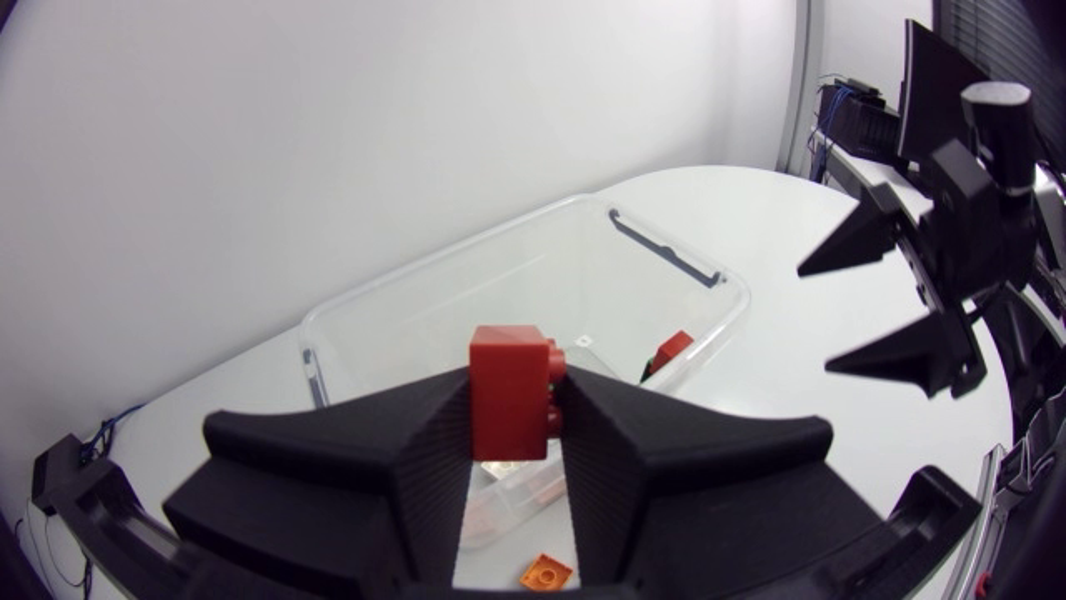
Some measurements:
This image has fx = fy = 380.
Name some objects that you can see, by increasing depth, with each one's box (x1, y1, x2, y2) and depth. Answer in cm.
orange toy brick: [468, 325, 566, 462]; 8.8 cm
orange toy brick: [520, 553, 573, 592]; 22.7 cm
clear plastic container: [300, 195, 750, 547]; 37.2 cm

